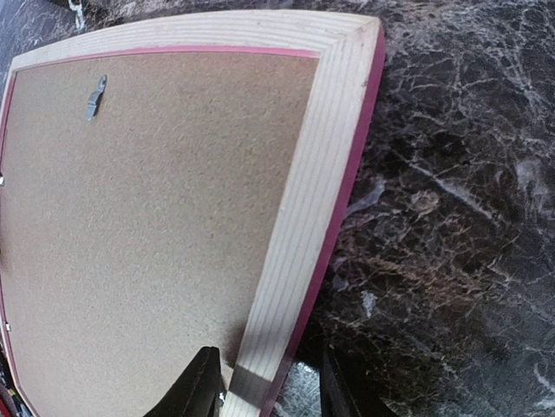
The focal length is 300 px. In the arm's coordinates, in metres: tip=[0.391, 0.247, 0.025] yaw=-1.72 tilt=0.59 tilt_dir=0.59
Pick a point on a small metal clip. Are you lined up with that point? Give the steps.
Small metal clip: at (95, 97)
Going straight down, the gripper lands at: (270, 360)
Offset right in the picture ≈ -0.107 m
Offset up in the picture ≈ 0.112 m
Picture right, in the arm's axes = (cos(yaw), sin(yaw)) = (cos(-1.72), sin(-1.72)) = (-0.149, -0.989)
Picture up, in the arm's axes = (-sin(yaw), cos(yaw)) = (0.989, -0.149)
Move = offset right × picture right + offset up × picture up = -0.107 × (-0.149, -0.989) + 0.112 × (0.989, -0.149) = (0.127, 0.089) m
Goal = tip + move = (0.391, 0.247) + (0.127, 0.089) = (0.518, 0.336) m
Distance to move = √(0.127² + 0.089²) = 0.155 m
Lined up (within 0.02 m)? 0.155 ≥ 0.02, so no
